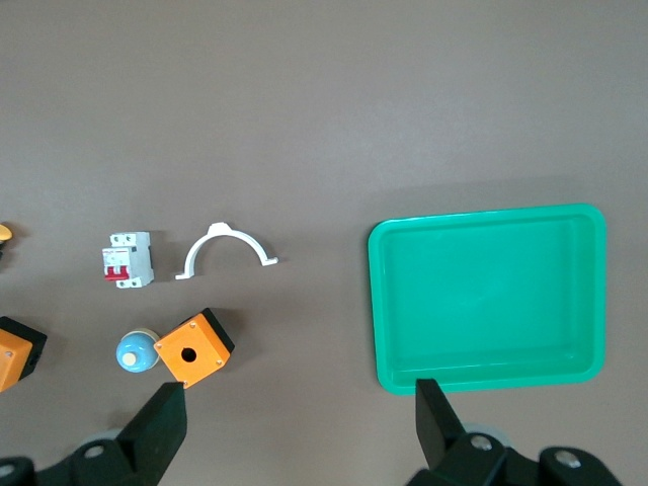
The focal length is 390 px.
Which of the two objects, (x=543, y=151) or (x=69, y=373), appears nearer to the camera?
(x=543, y=151)

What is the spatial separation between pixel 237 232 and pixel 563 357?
0.53m

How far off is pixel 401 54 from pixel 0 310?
72.0 cm

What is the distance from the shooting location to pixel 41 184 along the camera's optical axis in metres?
0.58

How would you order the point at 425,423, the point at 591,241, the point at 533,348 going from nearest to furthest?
the point at 425,423, the point at 591,241, the point at 533,348

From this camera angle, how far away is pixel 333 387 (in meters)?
0.61

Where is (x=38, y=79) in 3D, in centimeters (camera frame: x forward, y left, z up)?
(55.9, 41.4, 23.8)

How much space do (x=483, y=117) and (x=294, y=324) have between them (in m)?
0.41

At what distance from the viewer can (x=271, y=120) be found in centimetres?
55.9

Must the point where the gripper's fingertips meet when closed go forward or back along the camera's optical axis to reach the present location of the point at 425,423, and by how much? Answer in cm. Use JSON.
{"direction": "back", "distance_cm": 2.9}

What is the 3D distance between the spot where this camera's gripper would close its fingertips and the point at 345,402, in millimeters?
491

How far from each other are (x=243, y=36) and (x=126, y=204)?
0.30 metres

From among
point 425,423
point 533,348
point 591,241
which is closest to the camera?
point 425,423

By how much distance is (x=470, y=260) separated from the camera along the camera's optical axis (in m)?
0.58

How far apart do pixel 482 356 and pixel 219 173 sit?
19.04 inches

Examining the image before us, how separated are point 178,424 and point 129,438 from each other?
0.103ft

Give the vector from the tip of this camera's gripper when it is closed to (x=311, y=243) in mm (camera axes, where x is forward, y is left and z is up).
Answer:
(418, 12, 61)

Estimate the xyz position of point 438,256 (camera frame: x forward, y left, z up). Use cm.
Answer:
(58.0, -16.6, -1.8)

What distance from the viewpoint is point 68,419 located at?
631mm

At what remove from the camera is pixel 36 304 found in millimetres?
606

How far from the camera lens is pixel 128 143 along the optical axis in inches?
22.39

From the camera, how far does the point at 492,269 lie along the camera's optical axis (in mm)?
581

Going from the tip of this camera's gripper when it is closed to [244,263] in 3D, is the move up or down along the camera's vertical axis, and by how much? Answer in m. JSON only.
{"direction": "up", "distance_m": 0.031}

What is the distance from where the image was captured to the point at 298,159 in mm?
566

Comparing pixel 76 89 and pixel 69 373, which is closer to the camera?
pixel 76 89

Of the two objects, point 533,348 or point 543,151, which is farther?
point 533,348

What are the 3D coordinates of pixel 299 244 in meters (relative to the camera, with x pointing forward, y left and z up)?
(0.583, 0.040, 0.000)
